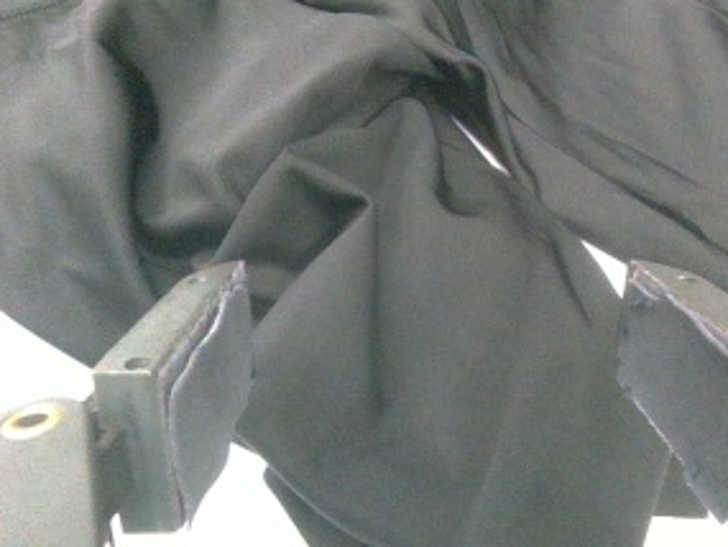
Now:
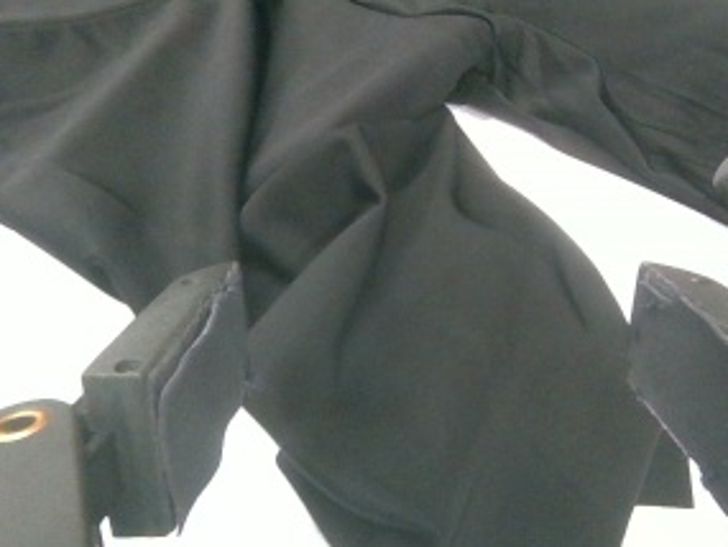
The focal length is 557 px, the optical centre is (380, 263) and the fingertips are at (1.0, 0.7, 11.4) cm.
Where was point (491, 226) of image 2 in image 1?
[481, 227]
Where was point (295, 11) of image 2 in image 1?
[228, 15]
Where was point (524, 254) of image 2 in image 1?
[522, 249]
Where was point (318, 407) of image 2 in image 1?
[312, 415]
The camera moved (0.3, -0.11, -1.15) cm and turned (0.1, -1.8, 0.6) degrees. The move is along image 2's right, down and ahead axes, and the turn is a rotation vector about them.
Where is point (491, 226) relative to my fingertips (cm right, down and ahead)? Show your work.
Match in image 1: (481, 227)
Lens distortion: small
Corrected for the turn = (481, 227) rotated by (-0.1, 1.8, -0.6) degrees = (499, 227)
Shift in x = 499 − 491 = 8 px, too small to triangulate
Depth by eye ≈ 18.5 cm
Right of the camera = (x − centre x) × depth ÷ focal length = (491 − 380) × 18.5 ÷ 557 = 3.7 cm
Down from the camera = (y − centre y) × depth ÷ focal length = (226 − 263) × 18.5 ÷ 557 = -1.2 cm
From the fingertips = (right, down, depth) − fingertips = (3.7, -1.2, 18.5) − (1.0, 0.7, 11.4) = (2.7, -1.9, 7.1) cm
Between the fingers? no
